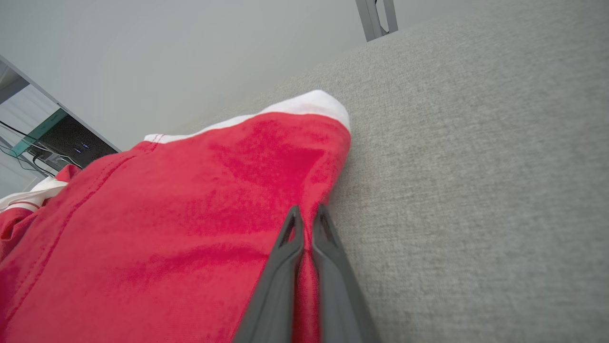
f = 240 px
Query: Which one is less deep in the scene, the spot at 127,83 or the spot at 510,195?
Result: the spot at 510,195
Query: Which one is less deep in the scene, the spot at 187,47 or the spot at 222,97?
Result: the spot at 187,47
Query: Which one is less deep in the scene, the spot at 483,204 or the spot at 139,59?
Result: the spot at 483,204
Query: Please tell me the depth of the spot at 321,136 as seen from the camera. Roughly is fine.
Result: 11 cm
